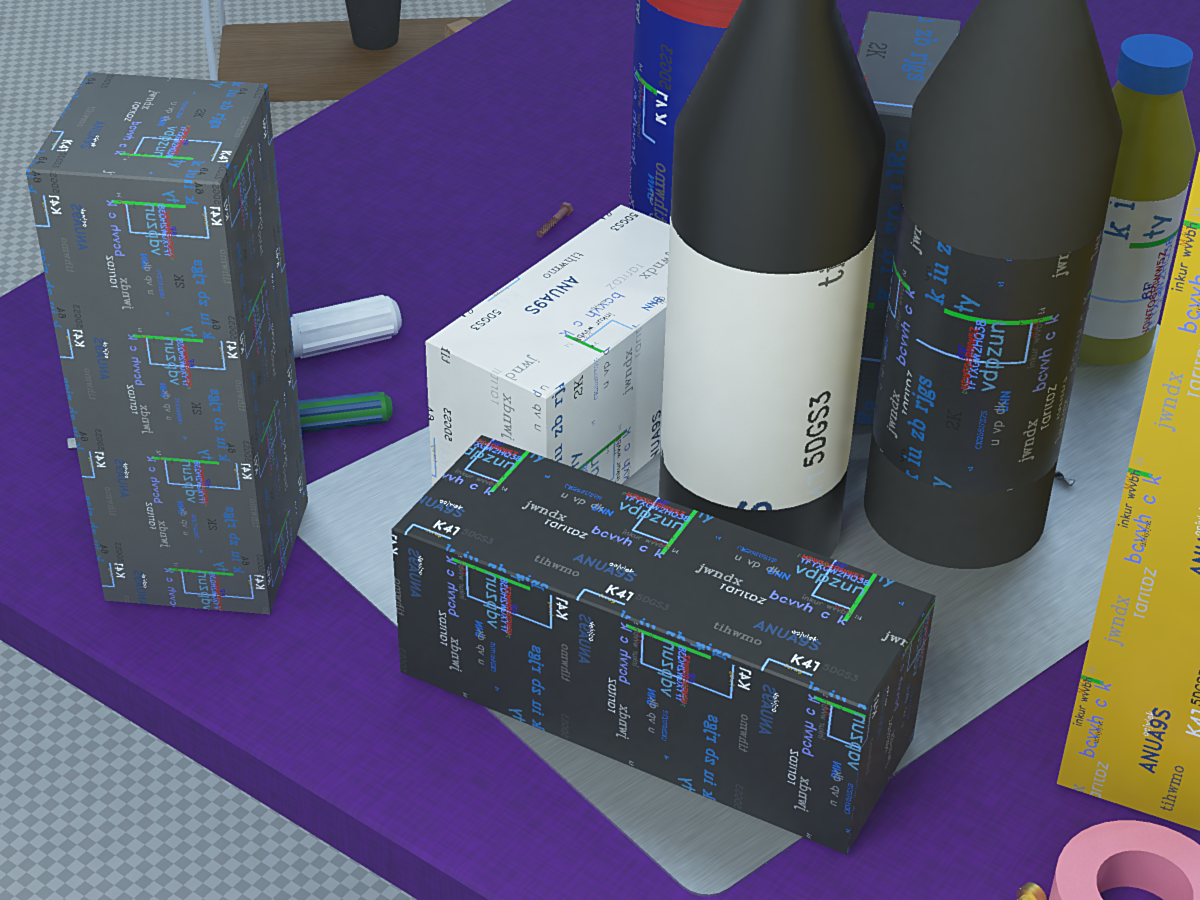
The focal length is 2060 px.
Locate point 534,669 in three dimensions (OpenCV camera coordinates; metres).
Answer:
(-0.024, 0.079, 0.744)

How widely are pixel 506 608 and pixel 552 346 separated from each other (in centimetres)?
13.2

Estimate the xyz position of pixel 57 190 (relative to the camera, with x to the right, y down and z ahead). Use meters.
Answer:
(-0.183, -0.088, 0.693)

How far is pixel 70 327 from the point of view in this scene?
0.729 metres

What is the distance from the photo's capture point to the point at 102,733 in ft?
5.577

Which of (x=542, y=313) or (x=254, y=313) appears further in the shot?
(x=542, y=313)

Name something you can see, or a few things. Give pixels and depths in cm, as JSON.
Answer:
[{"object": "bottle", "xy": [1141, 200], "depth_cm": 89.1}]

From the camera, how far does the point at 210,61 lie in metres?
2.480

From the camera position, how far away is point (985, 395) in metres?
0.780

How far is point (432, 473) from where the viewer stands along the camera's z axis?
2.835 ft

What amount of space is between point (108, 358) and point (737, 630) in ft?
0.803

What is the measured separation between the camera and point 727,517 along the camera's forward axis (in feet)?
2.644

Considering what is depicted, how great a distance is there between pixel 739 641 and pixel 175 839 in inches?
40.25

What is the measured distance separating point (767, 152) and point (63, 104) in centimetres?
197.0

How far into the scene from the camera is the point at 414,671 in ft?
2.556

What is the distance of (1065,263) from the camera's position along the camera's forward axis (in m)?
0.748

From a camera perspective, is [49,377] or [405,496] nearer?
[405,496]

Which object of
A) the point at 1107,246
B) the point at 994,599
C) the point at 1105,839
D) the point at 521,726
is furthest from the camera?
the point at 1107,246
